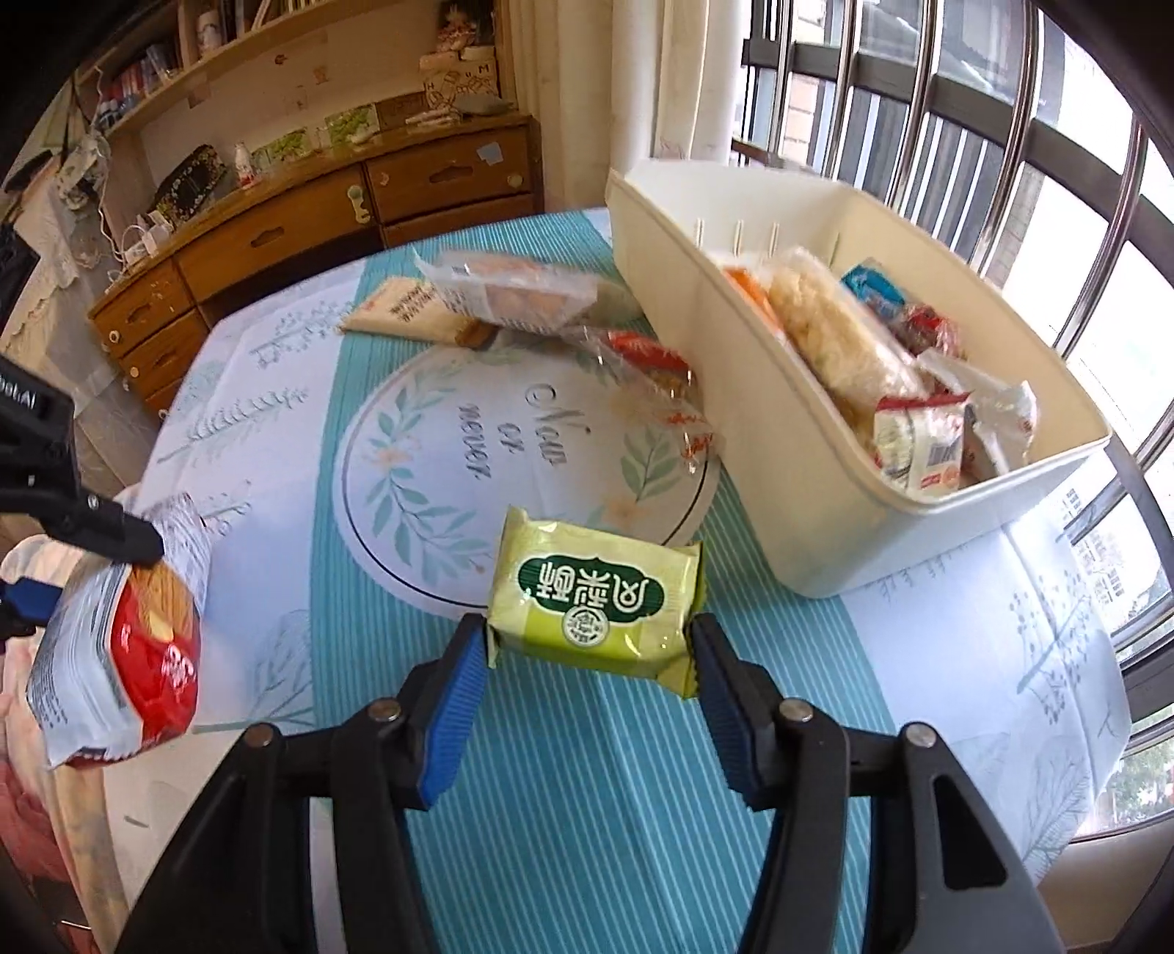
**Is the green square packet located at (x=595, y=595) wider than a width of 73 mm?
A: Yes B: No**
B

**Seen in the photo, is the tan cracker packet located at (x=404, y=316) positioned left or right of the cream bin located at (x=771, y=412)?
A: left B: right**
A

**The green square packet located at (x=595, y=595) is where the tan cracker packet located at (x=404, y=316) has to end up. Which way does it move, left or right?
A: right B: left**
A

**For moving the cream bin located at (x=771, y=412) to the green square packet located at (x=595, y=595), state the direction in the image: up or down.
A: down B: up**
A

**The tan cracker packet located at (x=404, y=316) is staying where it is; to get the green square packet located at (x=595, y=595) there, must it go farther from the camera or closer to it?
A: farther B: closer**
A

